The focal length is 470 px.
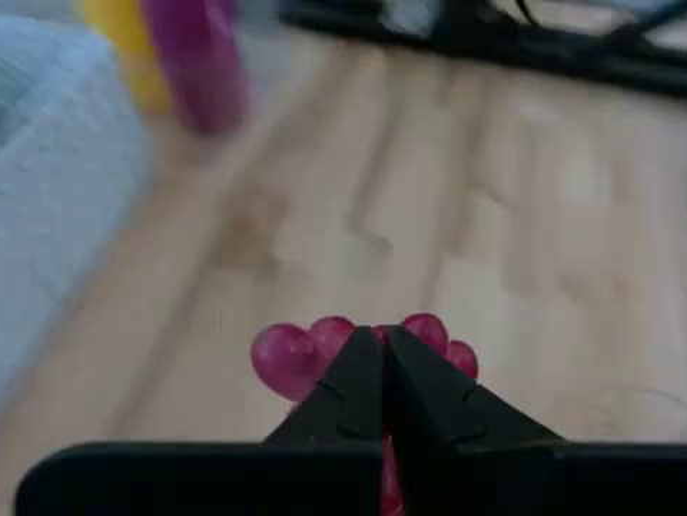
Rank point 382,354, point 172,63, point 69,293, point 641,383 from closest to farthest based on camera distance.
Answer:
1. point 382,354
2. point 641,383
3. point 69,293
4. point 172,63

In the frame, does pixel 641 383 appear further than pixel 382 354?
Yes

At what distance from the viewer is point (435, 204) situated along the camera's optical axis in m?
0.397

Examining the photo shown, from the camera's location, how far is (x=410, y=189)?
0.407 metres

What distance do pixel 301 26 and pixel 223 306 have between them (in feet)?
1.270

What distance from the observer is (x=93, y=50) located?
30.8cm

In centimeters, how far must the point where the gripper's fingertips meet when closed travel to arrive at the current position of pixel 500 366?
23.0

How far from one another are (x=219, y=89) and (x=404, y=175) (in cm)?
17.3

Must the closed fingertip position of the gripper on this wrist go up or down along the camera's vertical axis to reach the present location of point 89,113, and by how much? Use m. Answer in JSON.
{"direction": "up", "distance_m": 0.119}

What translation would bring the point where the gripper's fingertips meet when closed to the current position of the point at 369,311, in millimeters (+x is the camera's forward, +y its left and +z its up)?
(225, -10, -19)

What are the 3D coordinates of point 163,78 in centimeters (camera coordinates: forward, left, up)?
(37.1, 14.4, 14.4)

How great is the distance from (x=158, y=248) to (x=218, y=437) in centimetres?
15.9

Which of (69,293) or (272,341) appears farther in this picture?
(69,293)

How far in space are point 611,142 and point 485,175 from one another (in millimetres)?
141

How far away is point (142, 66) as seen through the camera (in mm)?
417

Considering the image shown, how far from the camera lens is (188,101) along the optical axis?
1.254 feet

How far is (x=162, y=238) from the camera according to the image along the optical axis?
1.209 feet

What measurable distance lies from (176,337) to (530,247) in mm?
278

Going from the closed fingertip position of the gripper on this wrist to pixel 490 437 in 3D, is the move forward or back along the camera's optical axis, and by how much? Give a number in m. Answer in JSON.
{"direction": "back", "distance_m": 0.051}

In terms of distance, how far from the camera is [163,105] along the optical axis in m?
0.457

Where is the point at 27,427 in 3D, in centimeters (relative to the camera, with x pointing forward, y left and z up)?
(27.9, 19.4, -10.4)

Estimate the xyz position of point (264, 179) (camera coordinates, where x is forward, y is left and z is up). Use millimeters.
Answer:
(410, 70, 69)

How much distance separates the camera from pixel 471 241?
37.5 centimetres

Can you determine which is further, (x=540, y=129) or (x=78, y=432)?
(x=540, y=129)

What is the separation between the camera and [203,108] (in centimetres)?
39.3

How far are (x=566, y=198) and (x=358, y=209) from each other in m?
0.183

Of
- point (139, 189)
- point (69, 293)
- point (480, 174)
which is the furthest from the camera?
point (480, 174)
